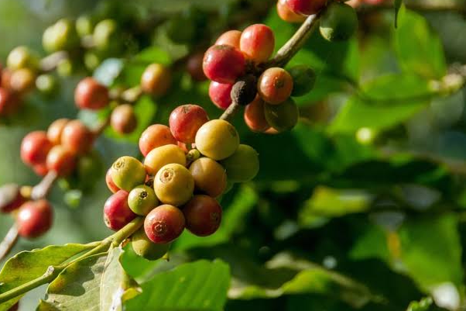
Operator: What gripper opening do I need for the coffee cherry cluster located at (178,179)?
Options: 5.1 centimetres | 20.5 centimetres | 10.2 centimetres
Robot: 5.1 centimetres
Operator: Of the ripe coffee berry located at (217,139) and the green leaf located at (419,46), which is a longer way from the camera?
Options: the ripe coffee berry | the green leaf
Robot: the green leaf
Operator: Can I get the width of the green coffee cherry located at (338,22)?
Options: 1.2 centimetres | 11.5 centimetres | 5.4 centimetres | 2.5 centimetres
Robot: 1.2 centimetres
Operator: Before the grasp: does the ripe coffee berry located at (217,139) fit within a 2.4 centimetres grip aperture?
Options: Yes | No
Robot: Yes
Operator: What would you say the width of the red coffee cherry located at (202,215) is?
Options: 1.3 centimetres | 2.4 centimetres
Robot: 1.3 centimetres
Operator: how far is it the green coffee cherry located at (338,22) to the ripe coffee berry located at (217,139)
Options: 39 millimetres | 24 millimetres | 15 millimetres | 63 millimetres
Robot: 63 millimetres
